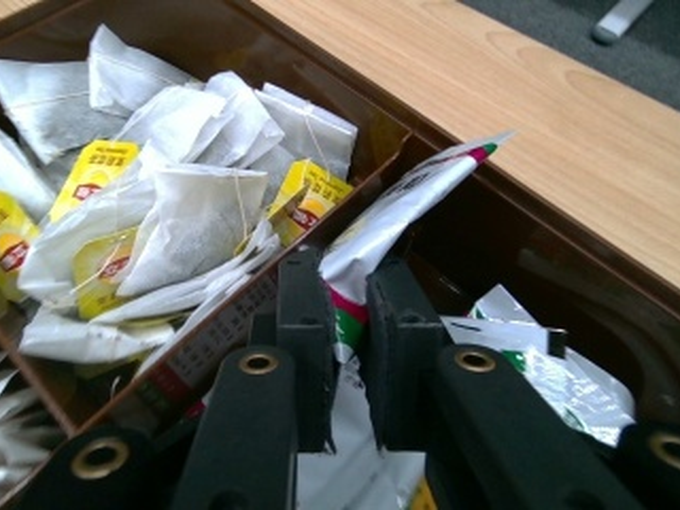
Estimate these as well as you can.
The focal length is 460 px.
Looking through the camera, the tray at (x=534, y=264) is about 0.148 meters away.
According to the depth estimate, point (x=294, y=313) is 0.080 meters from the camera.
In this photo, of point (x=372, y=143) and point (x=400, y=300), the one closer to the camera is point (x=400, y=300).
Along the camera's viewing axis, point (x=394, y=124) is 0.149 meters out.
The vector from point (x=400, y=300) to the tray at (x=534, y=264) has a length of 0.081 meters.
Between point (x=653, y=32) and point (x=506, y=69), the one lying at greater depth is point (x=653, y=32).
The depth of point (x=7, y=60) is 0.150 meters.
